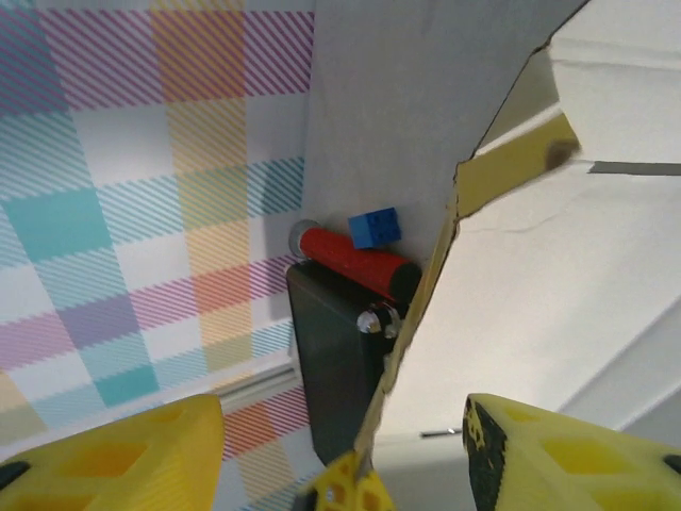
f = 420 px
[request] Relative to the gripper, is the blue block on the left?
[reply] No.
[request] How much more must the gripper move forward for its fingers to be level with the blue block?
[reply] ~289 mm.
